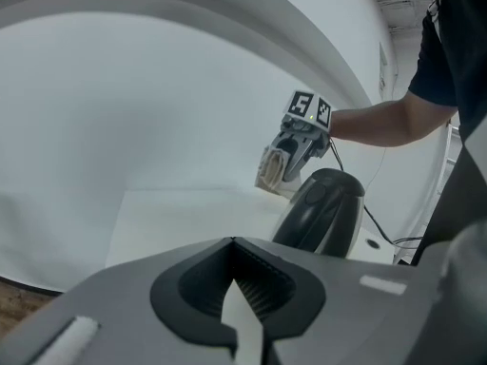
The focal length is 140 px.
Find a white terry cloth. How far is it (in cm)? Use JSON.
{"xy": [273, 163], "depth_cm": 26.9}
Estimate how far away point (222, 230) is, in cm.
35.5
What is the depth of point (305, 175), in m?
0.844
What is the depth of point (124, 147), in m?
0.370
